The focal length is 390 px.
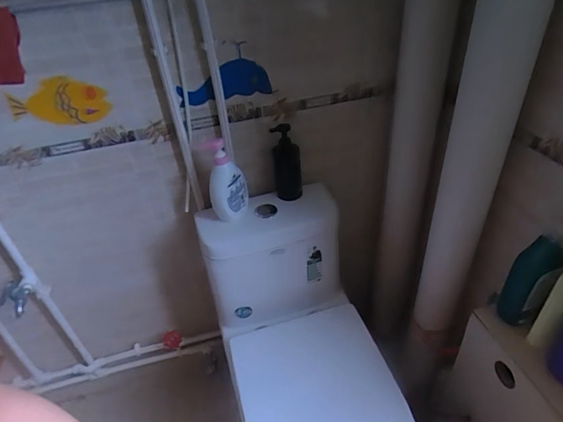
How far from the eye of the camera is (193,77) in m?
0.796

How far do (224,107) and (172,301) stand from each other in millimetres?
606

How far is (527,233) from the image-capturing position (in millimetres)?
758

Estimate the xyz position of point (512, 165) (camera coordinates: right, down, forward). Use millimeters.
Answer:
(461, -90, 768)

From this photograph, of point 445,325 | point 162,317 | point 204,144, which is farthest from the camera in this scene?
point 162,317

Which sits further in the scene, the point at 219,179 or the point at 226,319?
the point at 226,319

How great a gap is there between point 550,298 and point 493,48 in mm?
451

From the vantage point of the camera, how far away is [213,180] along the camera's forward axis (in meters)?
0.881

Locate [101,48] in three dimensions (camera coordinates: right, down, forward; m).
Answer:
(-0.325, -0.295, 0.698)

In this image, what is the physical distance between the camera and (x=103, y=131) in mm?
821

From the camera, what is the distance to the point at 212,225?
91.9 centimetres

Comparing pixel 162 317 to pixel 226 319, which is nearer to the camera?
pixel 226 319

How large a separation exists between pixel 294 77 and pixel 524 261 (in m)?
0.689

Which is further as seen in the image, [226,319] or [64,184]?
[226,319]

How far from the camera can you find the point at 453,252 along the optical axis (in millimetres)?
972

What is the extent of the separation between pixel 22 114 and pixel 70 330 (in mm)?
629

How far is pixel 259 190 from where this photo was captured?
104.7 cm

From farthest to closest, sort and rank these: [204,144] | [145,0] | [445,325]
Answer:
[445,325] → [204,144] → [145,0]

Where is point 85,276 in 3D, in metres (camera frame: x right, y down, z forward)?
(-0.511, 0.170, 1.004)

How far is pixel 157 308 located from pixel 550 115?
3.472 ft

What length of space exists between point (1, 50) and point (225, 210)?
49.5 centimetres

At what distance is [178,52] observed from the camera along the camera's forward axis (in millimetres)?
746

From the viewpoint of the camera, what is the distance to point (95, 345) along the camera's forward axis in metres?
1.145
